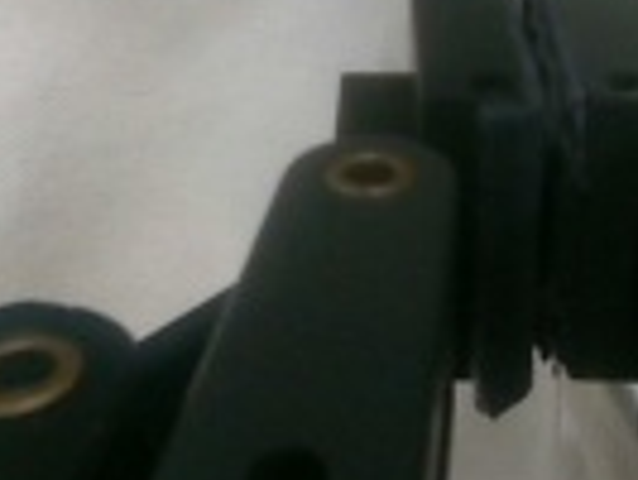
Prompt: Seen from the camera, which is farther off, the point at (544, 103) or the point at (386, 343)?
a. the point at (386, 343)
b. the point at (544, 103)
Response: b. the point at (544, 103)

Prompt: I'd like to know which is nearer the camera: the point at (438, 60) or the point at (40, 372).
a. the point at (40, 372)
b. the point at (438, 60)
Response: a. the point at (40, 372)

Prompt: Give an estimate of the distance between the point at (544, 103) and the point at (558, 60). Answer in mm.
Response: 4 mm

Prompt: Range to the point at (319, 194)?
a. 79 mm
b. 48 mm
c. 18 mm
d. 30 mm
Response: a. 79 mm

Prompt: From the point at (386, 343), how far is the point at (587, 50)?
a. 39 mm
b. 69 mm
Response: a. 39 mm

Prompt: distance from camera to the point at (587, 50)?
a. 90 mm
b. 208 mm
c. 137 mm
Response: a. 90 mm

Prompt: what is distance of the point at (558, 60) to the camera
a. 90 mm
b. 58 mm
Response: a. 90 mm

